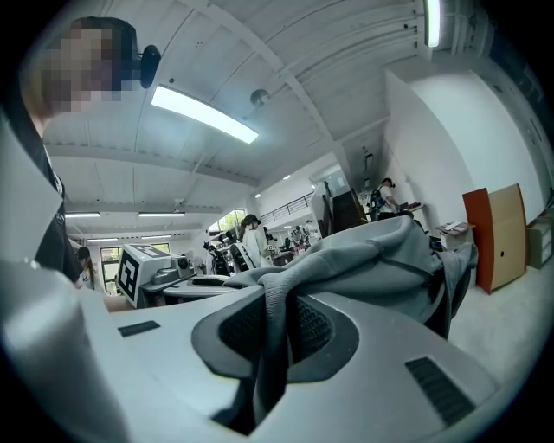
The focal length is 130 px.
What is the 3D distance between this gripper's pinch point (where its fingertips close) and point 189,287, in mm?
114

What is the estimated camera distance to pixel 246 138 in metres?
1.451

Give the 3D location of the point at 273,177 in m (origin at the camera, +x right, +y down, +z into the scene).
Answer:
(-0.026, -1.051, 3.071)

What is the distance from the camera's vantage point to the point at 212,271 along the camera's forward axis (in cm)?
236.1

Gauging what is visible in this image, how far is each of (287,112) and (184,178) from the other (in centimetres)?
232.3

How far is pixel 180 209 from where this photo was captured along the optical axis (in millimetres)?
3401

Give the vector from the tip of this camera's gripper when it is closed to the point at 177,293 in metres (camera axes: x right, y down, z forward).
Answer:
(-0.112, 0.036, 0.020)

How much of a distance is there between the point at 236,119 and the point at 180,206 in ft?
10.912

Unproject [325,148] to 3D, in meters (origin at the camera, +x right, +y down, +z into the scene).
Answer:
(1.007, -1.444, 2.300)

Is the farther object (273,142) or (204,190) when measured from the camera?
(204,190)

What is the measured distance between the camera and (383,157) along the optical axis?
3.017 meters

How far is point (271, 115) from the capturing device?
1599 millimetres

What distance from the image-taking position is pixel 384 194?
2146mm

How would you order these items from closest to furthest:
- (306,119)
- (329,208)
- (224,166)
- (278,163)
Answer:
1. (306,119)
2. (224,166)
3. (278,163)
4. (329,208)

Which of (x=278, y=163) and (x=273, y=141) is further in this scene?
(x=278, y=163)

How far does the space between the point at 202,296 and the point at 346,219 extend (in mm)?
6303

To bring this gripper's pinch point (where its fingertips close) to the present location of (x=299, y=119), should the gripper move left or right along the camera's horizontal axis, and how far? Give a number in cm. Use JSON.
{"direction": "right", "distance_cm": 39.3}

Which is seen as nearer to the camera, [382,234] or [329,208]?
[382,234]

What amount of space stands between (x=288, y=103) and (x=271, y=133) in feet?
1.950

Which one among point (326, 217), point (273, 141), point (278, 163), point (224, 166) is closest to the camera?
point (273, 141)

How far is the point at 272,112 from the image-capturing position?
155.5cm

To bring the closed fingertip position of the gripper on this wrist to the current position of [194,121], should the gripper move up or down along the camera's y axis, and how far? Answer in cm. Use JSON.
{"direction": "up", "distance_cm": 137.4}

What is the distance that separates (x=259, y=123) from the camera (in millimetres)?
1694

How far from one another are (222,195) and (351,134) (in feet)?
11.480

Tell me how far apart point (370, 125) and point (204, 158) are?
3.105 meters

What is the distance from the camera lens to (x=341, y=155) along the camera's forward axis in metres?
2.598

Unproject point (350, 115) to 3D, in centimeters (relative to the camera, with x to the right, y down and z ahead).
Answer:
(132.5, -186.9, 174.4)
